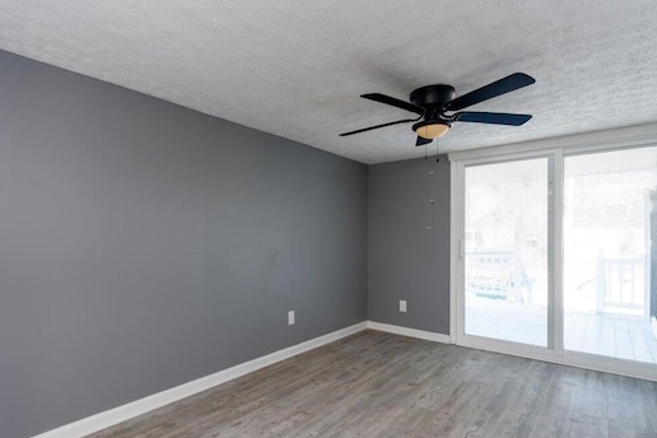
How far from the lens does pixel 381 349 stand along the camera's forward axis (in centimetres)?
424

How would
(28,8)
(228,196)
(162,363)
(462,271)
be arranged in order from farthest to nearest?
(462,271) > (228,196) > (162,363) > (28,8)

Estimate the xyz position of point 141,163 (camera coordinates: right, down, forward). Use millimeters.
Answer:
(-1400, -408, 2661)

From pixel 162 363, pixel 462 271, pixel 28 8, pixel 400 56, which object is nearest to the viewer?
pixel 28 8

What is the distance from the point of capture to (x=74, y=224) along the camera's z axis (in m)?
2.27

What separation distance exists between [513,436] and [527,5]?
2.52 m

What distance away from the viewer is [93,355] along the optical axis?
7.56 feet

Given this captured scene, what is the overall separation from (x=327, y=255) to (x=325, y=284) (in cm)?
36

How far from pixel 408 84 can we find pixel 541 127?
1840 mm

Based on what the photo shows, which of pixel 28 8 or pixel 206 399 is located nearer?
pixel 28 8

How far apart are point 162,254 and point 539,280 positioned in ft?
12.6

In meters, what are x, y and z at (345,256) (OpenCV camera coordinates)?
(0.21, 0.51, 4.87)

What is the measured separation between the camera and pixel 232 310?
3285 millimetres

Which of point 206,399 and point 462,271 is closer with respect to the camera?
point 206,399

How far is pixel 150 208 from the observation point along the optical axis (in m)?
2.70

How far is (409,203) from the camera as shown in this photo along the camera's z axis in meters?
4.97

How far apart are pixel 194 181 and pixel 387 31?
6.23 feet

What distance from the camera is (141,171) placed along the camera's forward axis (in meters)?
2.66

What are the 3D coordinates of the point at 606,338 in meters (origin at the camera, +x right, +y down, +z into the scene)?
(2.76, 1.20, 3.80)

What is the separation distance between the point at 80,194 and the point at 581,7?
294cm

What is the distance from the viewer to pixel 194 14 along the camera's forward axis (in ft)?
5.78

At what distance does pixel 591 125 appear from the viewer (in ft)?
12.0

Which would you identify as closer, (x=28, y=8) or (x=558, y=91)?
(x=28, y=8)
